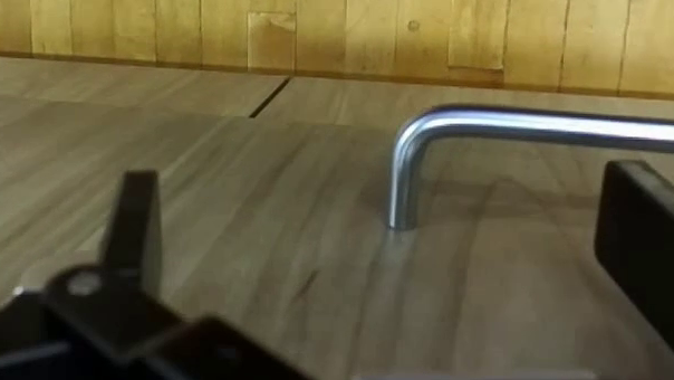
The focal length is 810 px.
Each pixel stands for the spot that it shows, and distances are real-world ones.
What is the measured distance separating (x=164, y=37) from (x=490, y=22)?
0.377 meters

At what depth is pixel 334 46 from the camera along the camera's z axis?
926 mm

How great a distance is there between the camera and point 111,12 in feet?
3.151

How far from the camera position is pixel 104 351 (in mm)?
97

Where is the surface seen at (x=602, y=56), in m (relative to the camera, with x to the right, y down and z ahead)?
(0.272, -0.140, 0.882)

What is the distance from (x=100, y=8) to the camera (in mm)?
961

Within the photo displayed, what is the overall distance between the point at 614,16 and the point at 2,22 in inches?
28.41

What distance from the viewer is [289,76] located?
88.1cm

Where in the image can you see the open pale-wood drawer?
(272, 193)

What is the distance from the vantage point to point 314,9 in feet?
3.003

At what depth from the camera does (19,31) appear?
990 mm

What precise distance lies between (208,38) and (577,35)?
407mm

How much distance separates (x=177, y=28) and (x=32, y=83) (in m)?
0.205

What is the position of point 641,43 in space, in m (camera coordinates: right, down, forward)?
(0.307, -0.152, 0.871)

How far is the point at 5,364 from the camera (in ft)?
0.333
